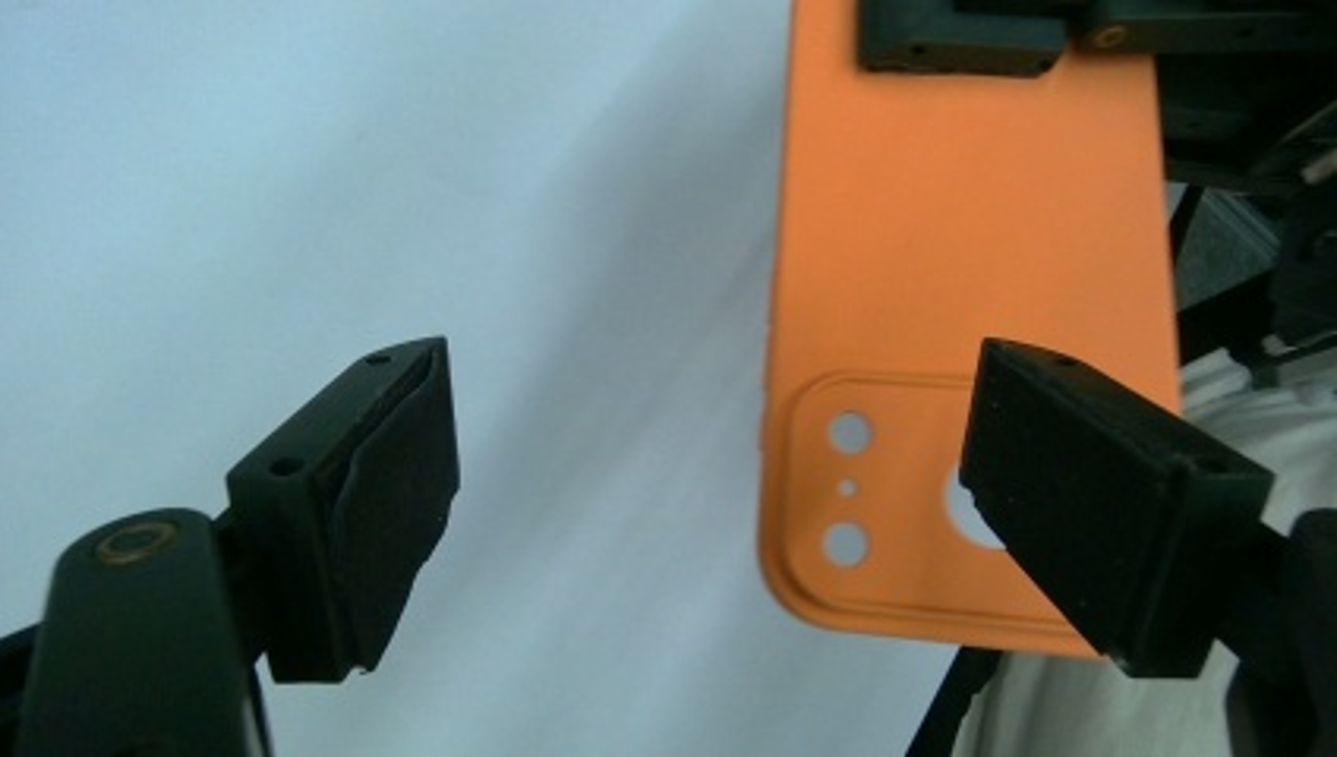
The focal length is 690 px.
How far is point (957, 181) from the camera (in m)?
0.136
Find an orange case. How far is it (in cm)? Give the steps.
Pixel: (972, 206)
Endpoints: (775, 314), (1174, 344)
Apparent span = sqrt((1174 - 775)^2 + (344 - 314)^2) = 400 px
True span ≈ 7.4 cm
Distance from the camera = focal length * true span / apparent span = 690 * 7.4 / 400 = 12.8 cm
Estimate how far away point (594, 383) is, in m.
0.221
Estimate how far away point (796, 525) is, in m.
0.122
